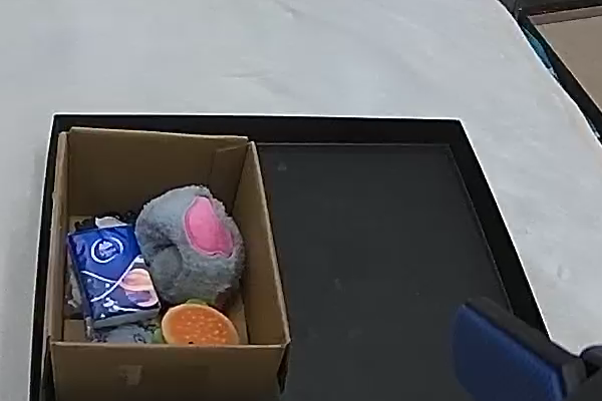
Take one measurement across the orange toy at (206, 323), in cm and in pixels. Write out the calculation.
Actual size ≈ 4.8 cm
Edges: (161, 323), (235, 323)
Size in pixels = 235 - 161 = 74 px
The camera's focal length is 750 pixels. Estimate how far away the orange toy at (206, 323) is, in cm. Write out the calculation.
Distance = focal length × actual size / size in pixels = 750 × 4.8 / 74 = 48.6 cm
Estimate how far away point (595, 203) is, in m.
0.654
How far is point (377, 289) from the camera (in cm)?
56.2
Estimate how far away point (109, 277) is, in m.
0.479
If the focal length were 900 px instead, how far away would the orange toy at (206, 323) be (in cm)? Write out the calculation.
Distance = focal length × actual size / size in pixels = 900 × 4.8 / 74 = 58.4 cm
